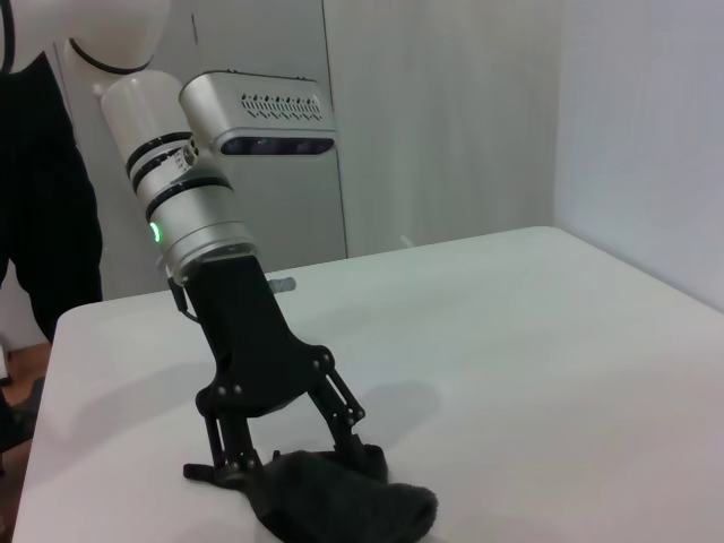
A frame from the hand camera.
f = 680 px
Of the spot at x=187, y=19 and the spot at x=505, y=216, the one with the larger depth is the spot at x=187, y=19.
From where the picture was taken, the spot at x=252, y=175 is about 2.04 m away.
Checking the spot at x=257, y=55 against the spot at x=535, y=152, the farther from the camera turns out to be the spot at x=257, y=55.
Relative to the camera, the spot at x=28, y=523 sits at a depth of 0.43 m.
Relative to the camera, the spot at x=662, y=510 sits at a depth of 0.41 m.
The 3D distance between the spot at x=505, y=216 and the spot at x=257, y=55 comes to 1.09 m.
